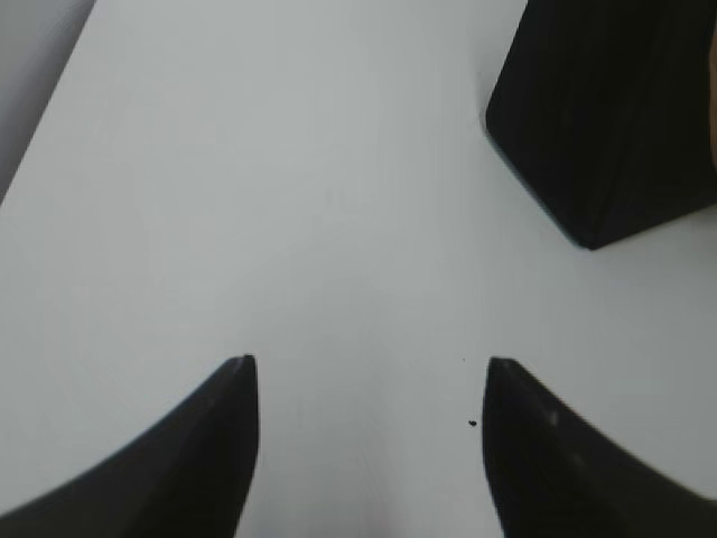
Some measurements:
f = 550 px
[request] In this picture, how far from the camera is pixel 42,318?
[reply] 38.9 cm.
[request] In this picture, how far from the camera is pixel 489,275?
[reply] 39.7 cm.
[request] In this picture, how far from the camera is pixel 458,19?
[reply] 62.1 cm.
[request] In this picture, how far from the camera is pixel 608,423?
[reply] 32.4 cm.
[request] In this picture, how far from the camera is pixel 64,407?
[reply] 34.6 cm.
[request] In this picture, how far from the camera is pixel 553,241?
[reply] 41.3 cm.
